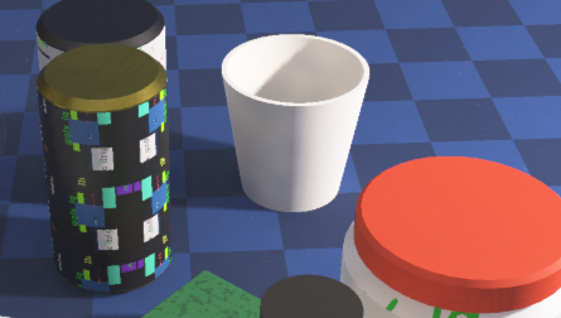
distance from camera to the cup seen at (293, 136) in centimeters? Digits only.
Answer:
63.6
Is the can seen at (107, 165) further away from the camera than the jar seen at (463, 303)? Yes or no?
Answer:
Yes.
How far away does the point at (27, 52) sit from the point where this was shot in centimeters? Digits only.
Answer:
83.4
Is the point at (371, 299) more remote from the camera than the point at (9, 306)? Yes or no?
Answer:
No.
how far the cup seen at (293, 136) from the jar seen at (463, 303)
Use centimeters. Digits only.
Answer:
25.6
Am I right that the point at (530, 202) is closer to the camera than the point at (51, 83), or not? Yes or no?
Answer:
Yes.
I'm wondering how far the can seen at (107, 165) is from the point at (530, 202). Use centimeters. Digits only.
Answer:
22.0
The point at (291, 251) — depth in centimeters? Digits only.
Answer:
64.5
